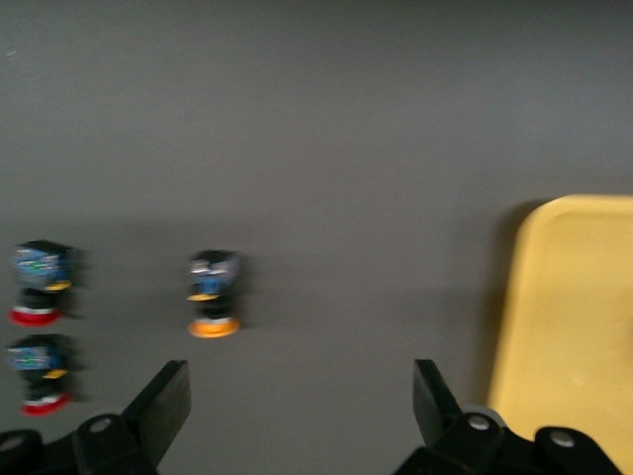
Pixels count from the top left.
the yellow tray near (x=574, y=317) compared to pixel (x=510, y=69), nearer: pixel (x=510, y=69)
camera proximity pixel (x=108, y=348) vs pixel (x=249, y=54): pixel (x=249, y=54)
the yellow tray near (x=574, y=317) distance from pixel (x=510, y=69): 24.9 cm
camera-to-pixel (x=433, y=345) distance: 39.7 cm
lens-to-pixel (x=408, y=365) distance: 40.3 cm
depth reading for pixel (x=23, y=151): 35.8 cm
